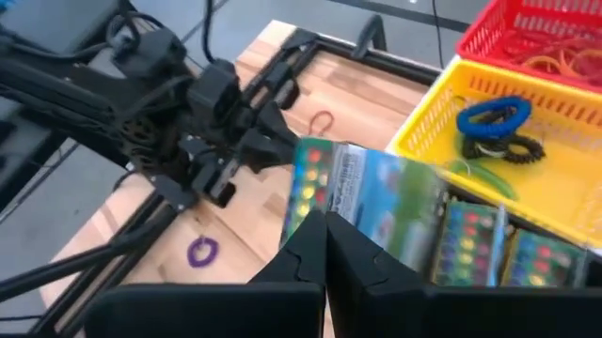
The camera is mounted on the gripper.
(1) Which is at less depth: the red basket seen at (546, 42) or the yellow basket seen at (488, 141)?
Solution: The yellow basket.
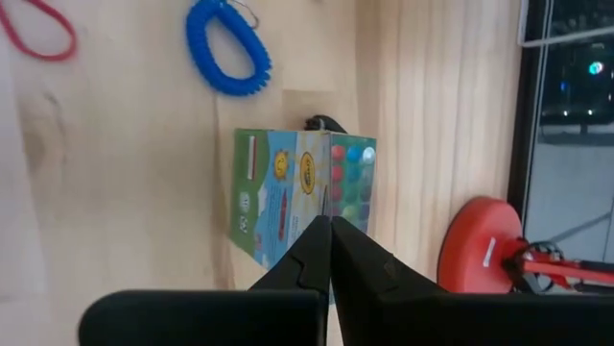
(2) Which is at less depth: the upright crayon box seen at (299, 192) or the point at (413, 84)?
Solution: The upright crayon box seen at (299, 192).
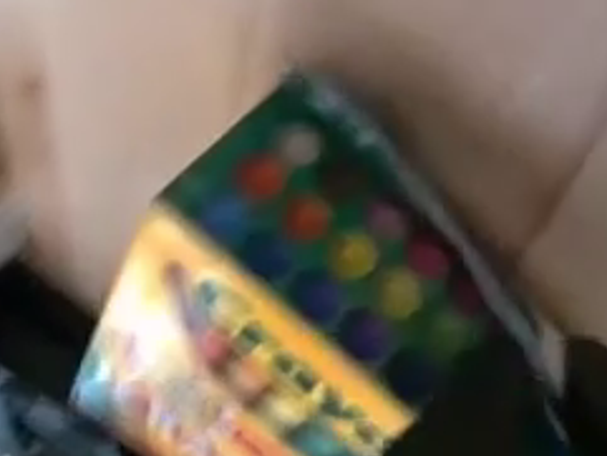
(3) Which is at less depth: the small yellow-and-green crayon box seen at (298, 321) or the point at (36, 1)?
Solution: The small yellow-and-green crayon box seen at (298, 321).
